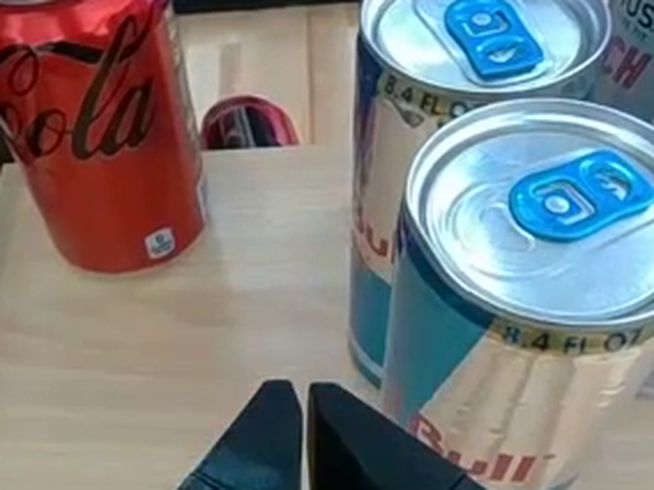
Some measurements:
point (173, 300) observed depth: 11.1 inches
point (604, 343) vs point (231, 136) nearer: Point (604, 343)
point (3, 47) range from camera: 8.1 inches
